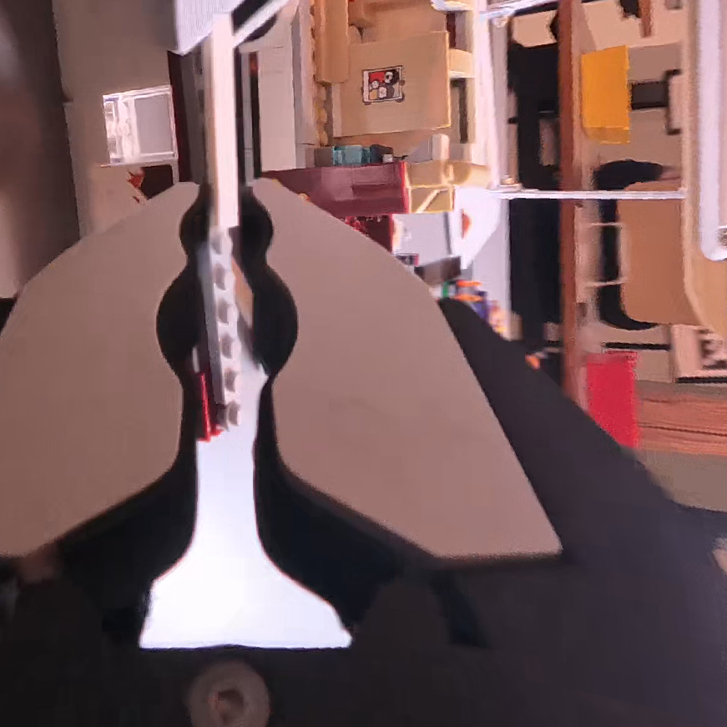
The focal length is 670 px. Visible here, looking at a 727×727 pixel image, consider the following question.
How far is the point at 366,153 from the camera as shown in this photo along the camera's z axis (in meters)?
0.224

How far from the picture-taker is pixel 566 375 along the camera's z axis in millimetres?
1750

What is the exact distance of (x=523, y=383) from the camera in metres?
0.090

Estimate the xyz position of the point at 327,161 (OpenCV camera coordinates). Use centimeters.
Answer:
(-1.2, -7.0, 22.3)

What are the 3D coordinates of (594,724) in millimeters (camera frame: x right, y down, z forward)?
(15, 25, 59)

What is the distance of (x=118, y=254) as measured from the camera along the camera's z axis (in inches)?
3.83

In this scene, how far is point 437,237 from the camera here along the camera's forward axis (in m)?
0.459

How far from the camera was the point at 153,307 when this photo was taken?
0.090 metres

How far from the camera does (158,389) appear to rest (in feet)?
0.261

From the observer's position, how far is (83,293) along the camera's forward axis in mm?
90

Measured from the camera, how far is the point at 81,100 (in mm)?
142
